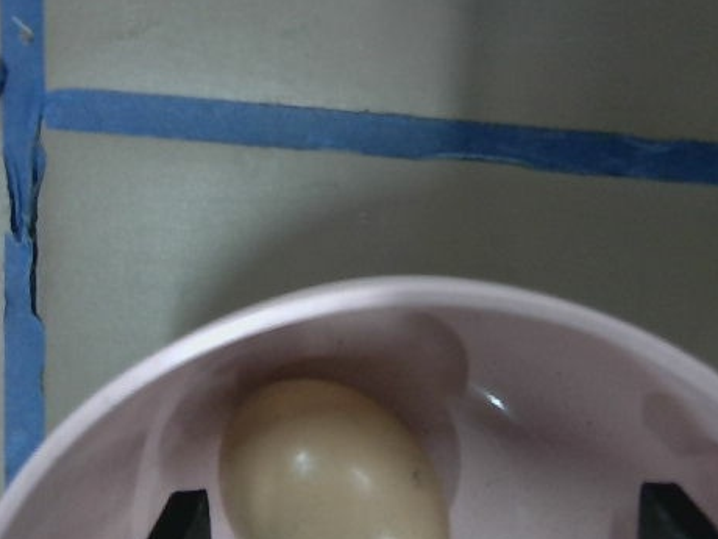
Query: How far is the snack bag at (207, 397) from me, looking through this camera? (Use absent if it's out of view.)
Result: absent
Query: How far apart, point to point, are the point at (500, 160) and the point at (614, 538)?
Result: 93 mm
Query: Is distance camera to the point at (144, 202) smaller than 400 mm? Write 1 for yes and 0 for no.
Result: 1
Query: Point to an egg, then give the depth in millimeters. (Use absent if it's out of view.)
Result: (333, 496), 153 mm
